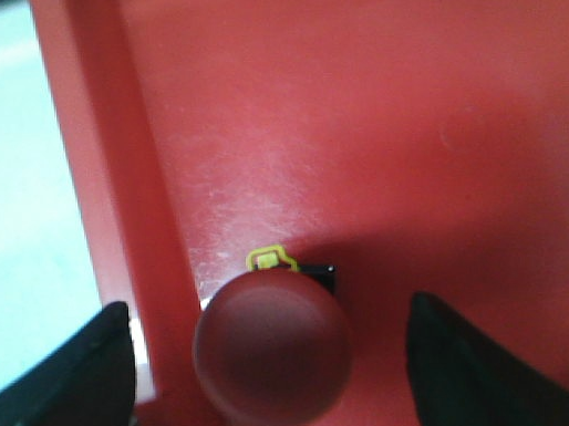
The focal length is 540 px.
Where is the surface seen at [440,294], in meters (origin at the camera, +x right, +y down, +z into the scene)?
(0.055, 0.029, 0.198)

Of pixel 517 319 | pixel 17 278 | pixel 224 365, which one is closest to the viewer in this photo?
pixel 224 365

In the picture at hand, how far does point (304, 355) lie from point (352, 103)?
0.362 feet

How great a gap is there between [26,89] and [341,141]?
13.1 centimetres

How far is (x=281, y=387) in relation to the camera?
0.13m

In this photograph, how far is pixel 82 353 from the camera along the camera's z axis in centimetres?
8.9

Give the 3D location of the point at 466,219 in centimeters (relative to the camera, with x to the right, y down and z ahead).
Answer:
(6.5, 0.2, 19.8)

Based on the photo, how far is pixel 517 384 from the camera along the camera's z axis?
0.08m

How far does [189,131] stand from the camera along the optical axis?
21.1cm

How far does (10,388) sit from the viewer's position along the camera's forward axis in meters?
0.08

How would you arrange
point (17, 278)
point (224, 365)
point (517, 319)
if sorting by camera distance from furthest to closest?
point (17, 278), point (517, 319), point (224, 365)

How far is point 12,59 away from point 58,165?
49mm

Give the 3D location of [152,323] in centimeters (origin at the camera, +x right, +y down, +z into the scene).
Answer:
(-4.4, 3.6, 18.1)

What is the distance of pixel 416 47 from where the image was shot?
0.667 ft

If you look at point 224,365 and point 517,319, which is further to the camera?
point 517,319

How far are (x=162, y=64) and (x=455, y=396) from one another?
0.551 ft

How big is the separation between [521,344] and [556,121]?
0.259 ft

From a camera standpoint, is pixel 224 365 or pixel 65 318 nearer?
pixel 224 365

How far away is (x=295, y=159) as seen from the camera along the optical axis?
207 millimetres

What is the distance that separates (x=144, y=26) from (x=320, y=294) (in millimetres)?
142

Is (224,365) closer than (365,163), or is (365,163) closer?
(224,365)

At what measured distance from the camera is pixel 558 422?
0.07 meters

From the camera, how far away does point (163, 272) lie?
0.19 meters
